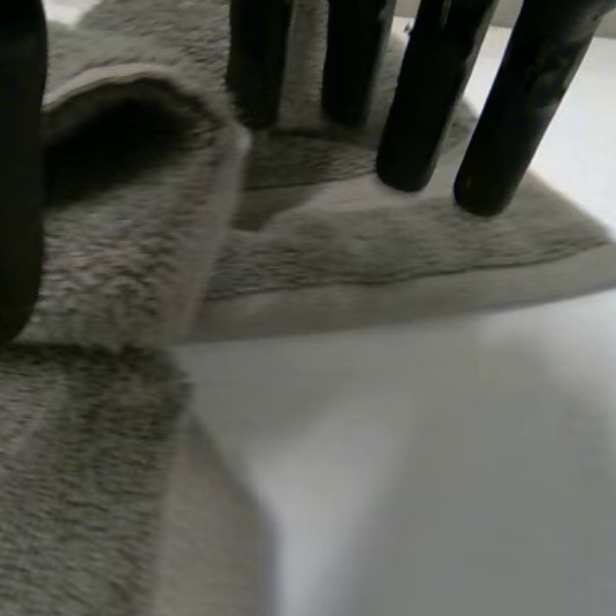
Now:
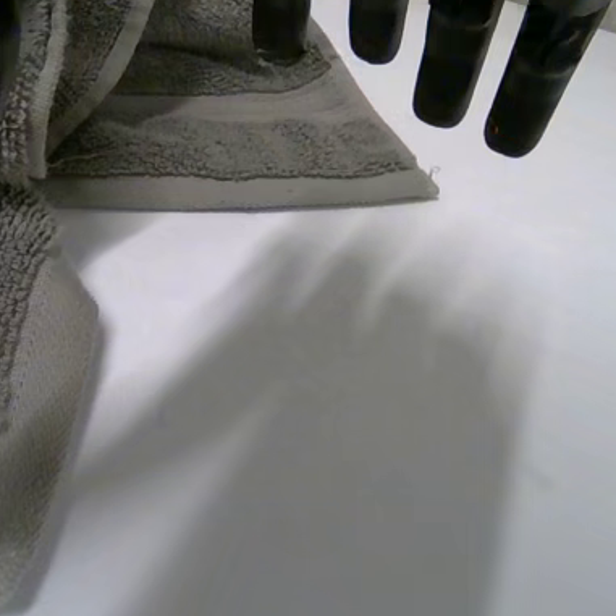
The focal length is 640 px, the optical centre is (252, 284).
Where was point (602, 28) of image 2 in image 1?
out of view
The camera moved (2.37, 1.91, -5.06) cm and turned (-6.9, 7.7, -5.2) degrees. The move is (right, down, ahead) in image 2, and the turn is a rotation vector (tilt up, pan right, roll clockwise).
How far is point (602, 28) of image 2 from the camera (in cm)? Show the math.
Same point in image 1: out of view, so can't triangulate
Depth by eye: about 61.4 cm
